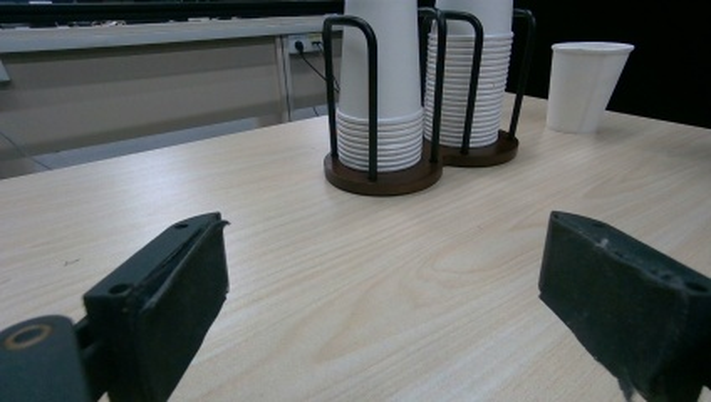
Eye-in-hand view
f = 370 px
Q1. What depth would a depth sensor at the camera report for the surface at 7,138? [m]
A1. 1.20 m.

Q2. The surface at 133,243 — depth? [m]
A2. 0.24 m.

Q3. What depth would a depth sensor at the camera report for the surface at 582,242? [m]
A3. 0.08 m.

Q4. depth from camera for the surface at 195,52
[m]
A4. 1.37 m.

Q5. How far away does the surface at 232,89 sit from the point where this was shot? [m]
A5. 1.50 m.

